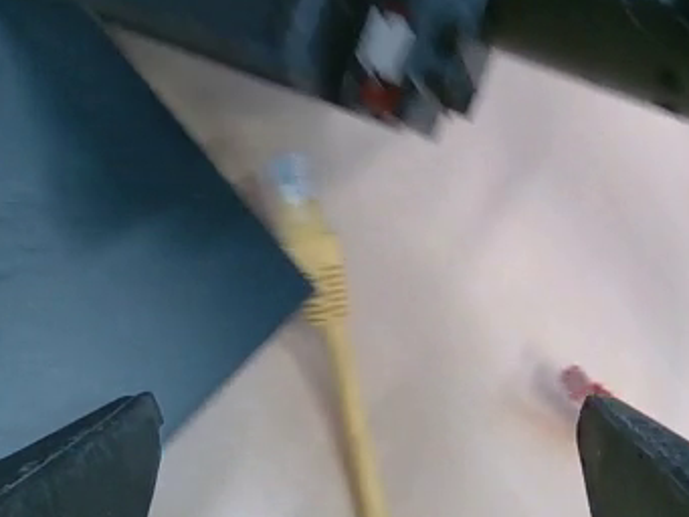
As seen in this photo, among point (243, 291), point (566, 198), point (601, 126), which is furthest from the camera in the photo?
point (601, 126)

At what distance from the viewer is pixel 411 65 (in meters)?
0.142

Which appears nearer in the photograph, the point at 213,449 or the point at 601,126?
the point at 213,449

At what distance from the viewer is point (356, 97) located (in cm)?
14.8

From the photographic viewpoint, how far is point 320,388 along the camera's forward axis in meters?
0.201

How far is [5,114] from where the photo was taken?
0.583 ft

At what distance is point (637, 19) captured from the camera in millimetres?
143

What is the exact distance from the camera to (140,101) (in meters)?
0.198

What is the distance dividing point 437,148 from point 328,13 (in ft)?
0.412

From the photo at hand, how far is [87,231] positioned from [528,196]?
0.517 feet

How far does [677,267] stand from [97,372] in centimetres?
24.8

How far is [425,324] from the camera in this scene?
229mm

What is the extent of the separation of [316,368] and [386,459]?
3.1 centimetres

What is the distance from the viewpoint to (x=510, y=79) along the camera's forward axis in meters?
0.295

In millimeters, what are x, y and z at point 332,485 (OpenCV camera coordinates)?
(-3, 57, 194)

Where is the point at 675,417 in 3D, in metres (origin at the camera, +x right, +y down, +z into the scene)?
(0.126, 0.060, 0.289)

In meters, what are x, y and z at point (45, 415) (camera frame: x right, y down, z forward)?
(-0.060, 0.032, 0.161)

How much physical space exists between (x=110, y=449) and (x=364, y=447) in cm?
8.6

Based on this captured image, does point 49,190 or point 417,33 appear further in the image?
point 49,190

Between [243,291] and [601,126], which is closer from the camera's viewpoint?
[243,291]

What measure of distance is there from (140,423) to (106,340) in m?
0.036

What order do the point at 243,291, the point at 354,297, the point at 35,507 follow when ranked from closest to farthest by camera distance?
1. the point at 35,507
2. the point at 243,291
3. the point at 354,297

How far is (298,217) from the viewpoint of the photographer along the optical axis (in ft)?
0.706
